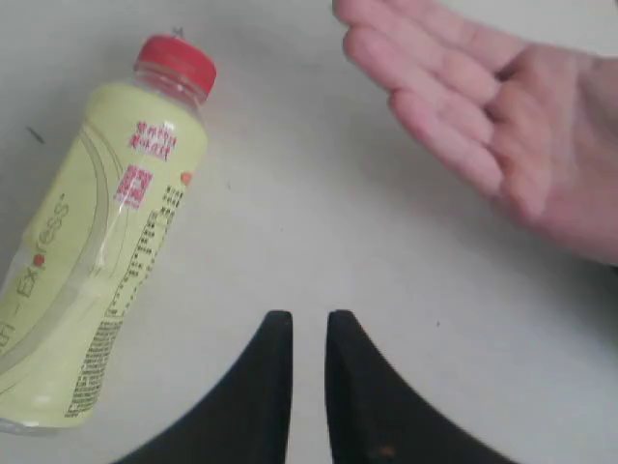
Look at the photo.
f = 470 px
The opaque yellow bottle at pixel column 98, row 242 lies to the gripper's left.
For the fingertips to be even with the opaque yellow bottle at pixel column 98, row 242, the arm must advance 3.8in.
